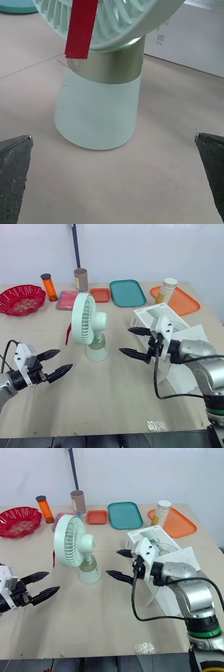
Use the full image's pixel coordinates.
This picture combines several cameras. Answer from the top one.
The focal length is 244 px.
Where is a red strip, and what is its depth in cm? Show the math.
Pixel: (81, 17)
Endpoints: (70, 17), (94, 20)
Size in pixels = sqrt((94 - 70)^2 + (20 - 17)^2) = 24 px
Physical size ≈ 1.1 cm
Distance = focal length * physical size / size in pixels = 244 * 1.1 / 24 = 11.2 cm
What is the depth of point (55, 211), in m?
0.166
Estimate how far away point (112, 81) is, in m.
0.180
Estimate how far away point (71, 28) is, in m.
0.117
